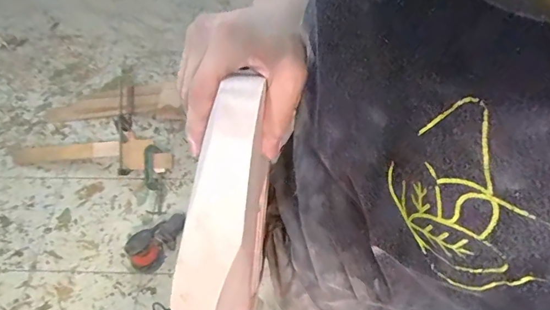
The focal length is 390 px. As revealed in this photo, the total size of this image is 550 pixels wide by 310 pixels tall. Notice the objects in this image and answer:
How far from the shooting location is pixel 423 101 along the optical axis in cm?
20.3

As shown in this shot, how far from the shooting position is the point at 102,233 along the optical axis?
4.585 feet

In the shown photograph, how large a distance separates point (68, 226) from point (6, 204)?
0.265 metres

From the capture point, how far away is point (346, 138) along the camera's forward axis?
0.897 feet

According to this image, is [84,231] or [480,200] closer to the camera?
[480,200]

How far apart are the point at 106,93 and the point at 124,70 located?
0.589 feet

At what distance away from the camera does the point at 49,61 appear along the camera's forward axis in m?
1.900

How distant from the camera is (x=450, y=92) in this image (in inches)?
7.37

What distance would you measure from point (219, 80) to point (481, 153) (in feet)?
0.535

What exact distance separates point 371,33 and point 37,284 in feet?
4.696

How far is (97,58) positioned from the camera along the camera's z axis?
194.1cm

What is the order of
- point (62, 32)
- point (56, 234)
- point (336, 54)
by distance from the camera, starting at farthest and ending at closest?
1. point (62, 32)
2. point (56, 234)
3. point (336, 54)

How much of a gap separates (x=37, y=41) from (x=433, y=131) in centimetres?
227.1

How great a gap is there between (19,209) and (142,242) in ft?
1.783

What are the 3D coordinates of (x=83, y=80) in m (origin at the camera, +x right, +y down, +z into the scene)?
(-0.904, -0.350, 1.827)

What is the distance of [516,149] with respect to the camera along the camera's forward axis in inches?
6.54

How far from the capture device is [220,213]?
8.88 inches

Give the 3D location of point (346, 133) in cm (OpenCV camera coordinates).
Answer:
(4.8, -1.4, 27.1)

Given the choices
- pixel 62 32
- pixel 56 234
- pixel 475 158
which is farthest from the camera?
pixel 62 32

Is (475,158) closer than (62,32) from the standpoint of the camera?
Yes

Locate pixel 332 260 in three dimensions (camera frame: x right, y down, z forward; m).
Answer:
(0.051, 0.093, 0.349)

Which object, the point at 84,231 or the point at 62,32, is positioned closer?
the point at 84,231

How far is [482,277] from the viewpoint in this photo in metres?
0.208
